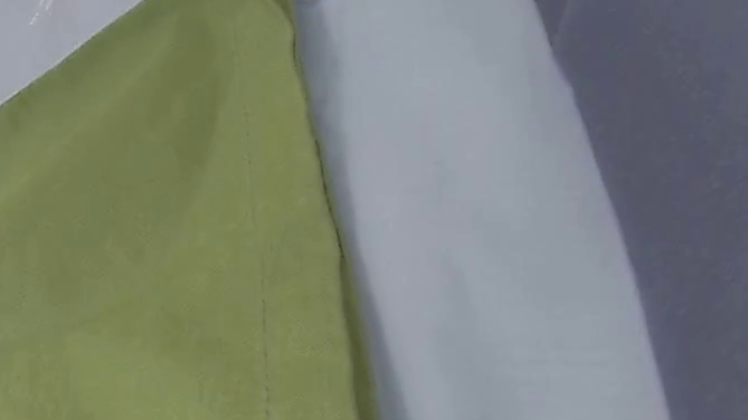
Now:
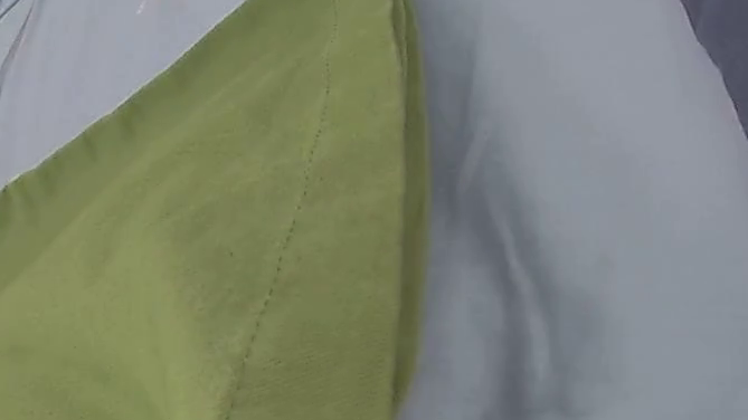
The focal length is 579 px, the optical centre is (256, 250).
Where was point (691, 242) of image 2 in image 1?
[530, 272]
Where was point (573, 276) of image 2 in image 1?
[403, 306]
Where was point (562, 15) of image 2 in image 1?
[419, 33]
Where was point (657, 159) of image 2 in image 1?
[501, 182]
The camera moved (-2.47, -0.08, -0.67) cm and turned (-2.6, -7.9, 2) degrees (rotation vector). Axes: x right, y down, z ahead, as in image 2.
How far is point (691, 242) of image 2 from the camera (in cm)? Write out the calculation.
Same point in image 1: (530, 272)
Lens distortion: too large to triangulate
Depth ≈ 10.6 cm
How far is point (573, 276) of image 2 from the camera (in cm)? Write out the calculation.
Same point in image 1: (403, 306)
Lens distortion: too large to triangulate
Depth ≈ 12.4 cm
